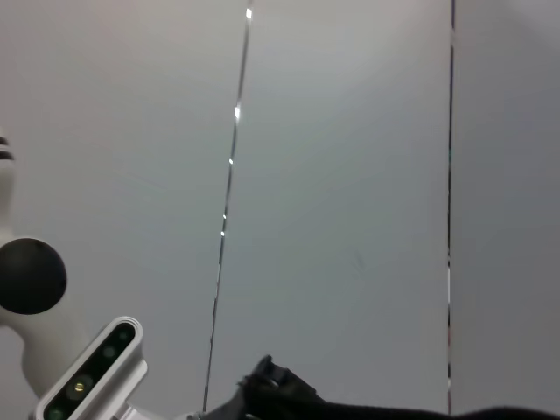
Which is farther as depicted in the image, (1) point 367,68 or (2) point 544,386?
(1) point 367,68

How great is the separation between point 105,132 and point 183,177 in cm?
13.3

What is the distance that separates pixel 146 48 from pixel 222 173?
0.230 metres

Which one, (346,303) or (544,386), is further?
(346,303)

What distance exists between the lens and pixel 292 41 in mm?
888

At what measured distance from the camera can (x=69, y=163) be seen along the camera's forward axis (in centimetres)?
78.8

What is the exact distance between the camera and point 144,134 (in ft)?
2.679

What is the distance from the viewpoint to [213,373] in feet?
2.577

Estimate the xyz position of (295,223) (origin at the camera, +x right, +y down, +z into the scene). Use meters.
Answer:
(0.015, 0.020, 0.843)

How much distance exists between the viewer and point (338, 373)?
0.826 m

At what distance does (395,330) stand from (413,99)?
393 mm

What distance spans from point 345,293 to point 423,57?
43.7 centimetres

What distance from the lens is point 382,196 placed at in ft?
2.888

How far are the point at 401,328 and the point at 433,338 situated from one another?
2.22 inches

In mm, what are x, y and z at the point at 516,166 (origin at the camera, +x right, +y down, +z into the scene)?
(335, -65, 776)

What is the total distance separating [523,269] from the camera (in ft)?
2.431

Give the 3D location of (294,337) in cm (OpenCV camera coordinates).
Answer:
(1.3, 19.5, 81.8)

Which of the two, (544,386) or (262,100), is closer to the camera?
(544,386)

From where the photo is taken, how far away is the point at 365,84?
2.968 ft

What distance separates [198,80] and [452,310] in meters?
0.556

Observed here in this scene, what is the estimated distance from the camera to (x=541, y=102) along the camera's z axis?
742 mm
